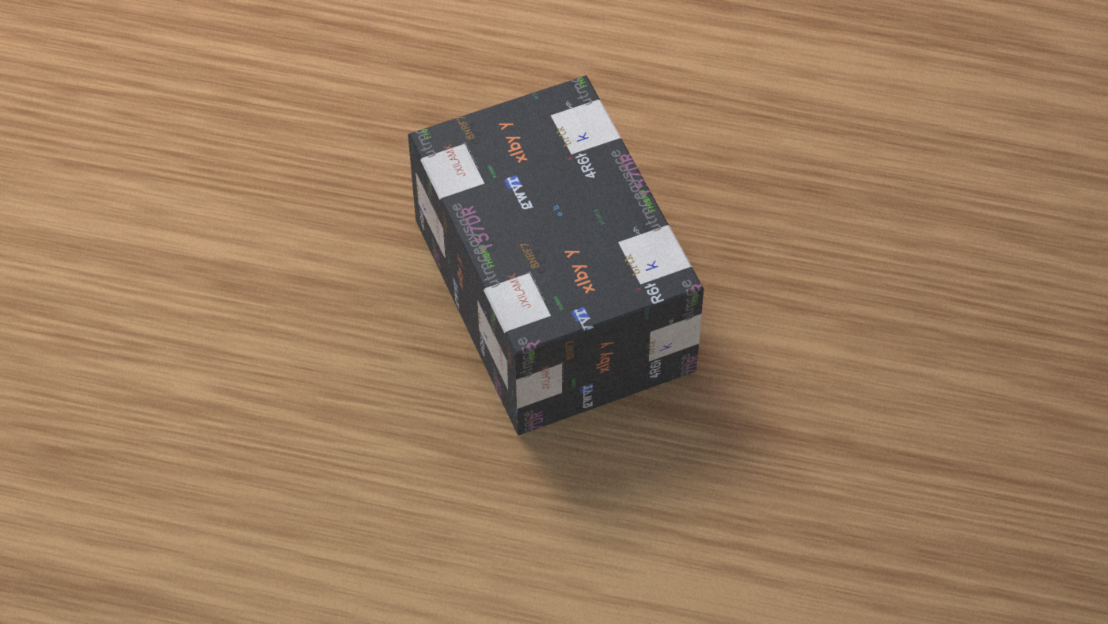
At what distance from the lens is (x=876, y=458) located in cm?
93.3

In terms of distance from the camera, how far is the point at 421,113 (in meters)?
1.031

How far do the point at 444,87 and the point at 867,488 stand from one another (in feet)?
0.884

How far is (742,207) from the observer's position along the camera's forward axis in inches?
39.47

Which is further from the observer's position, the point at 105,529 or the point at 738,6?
the point at 738,6

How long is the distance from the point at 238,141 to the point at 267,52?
0.169 feet

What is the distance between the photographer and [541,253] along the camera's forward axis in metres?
0.913

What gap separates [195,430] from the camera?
941 mm

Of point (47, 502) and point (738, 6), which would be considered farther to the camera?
point (738, 6)

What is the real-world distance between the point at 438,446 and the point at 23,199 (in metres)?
0.221

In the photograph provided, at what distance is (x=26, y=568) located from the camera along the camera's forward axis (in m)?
0.907

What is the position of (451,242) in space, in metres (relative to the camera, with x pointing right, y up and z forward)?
(-0.041, 0.028, 0.936)

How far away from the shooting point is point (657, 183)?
1.010 meters

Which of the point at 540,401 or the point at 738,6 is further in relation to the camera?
the point at 738,6

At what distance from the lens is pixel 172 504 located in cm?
92.3

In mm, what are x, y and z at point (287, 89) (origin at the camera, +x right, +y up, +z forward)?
(-119, 100, 1039)

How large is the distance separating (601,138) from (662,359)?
0.093 meters
